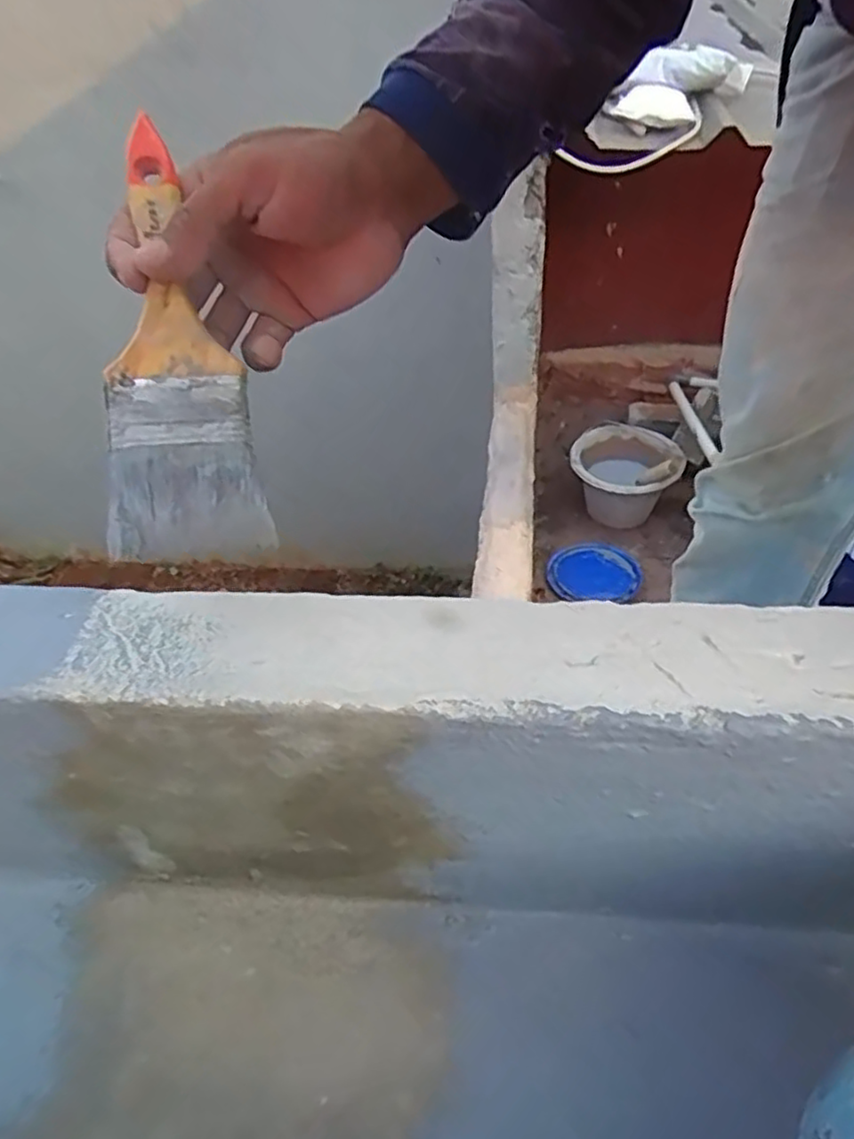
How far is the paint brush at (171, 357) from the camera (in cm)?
31.5
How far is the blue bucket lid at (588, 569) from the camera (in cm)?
156.7
